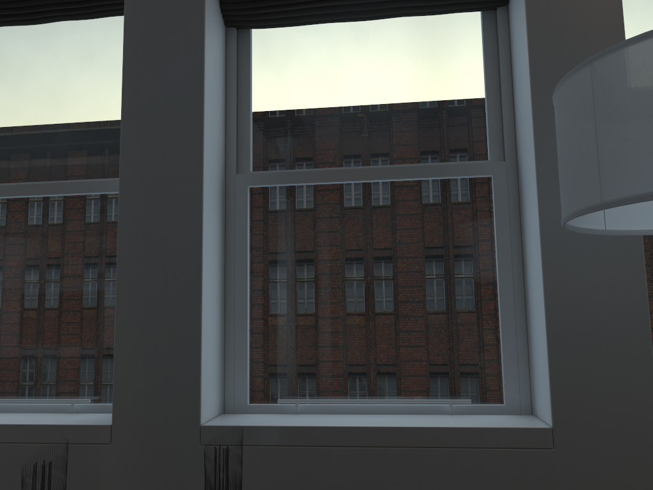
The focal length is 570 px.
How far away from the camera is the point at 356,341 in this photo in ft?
8.82

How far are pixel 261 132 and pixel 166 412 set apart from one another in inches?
56.3

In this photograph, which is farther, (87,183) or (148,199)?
(87,183)

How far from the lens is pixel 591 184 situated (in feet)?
4.37

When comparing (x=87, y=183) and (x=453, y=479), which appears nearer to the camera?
(x=453, y=479)

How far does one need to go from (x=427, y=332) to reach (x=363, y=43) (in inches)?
58.8

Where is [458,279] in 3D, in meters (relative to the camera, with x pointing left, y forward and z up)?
(-0.62, 2.67, -0.16)

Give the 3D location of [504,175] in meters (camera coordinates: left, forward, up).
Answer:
(-0.85, 2.69, 0.33)

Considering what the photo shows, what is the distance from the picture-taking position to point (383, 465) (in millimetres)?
2285

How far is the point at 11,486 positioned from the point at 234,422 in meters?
1.01

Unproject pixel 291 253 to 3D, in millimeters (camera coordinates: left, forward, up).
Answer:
(171, 2777, -42)

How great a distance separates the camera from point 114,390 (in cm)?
246

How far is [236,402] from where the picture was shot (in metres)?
2.72

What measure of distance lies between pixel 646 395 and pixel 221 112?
226 cm

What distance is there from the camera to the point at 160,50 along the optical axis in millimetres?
2629

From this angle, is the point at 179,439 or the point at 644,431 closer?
the point at 644,431

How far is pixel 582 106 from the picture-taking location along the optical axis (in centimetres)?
137

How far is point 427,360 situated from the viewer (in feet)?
8.66

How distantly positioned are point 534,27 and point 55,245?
2535 millimetres

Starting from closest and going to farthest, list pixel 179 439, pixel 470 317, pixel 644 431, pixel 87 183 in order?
pixel 644 431, pixel 179 439, pixel 470 317, pixel 87 183

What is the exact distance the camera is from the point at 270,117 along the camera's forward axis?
2.92m

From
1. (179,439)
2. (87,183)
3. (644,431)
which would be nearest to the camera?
(644,431)

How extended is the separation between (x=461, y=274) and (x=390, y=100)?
3.09 ft
